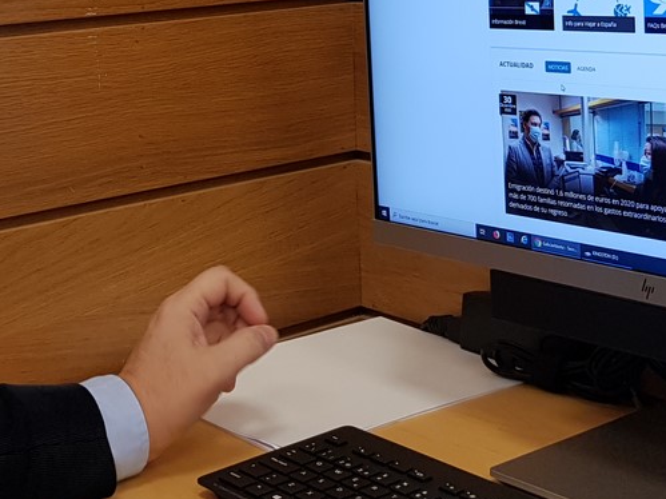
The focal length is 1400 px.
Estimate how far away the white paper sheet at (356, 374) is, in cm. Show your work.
Edges: (206, 420), (462, 350)
Physical size ≈ 23.5 cm
Size in the image = √((462 − 206)² + (420 − 350)²) = 265 px
Distance = focal length × physical size / size in the image = 1400 × 23.5 / 265 = 124.2 cm
